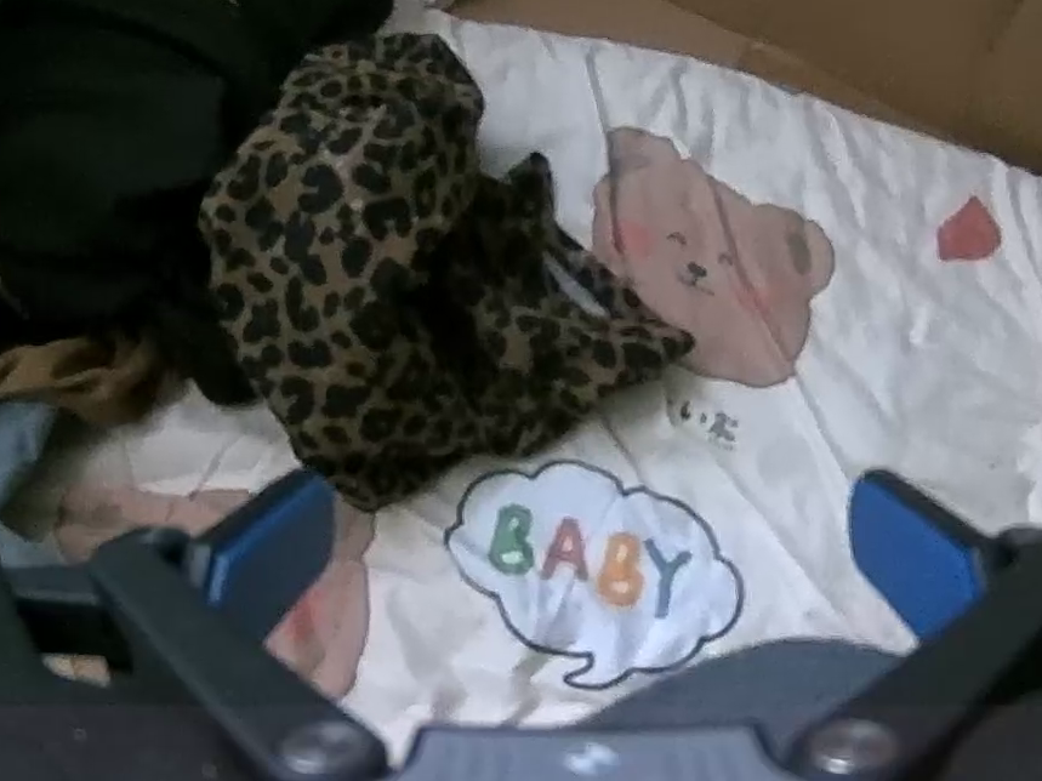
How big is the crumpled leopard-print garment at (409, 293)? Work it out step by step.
Real size ≈ 25.7 cm
Opposite edges: (264, 115), (537, 450)
Size in pixels = sqrt((537 - 264)^2 + (450 - 115)^2) = 432 px
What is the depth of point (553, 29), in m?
0.82
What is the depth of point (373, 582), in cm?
49.5
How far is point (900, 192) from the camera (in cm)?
72.3
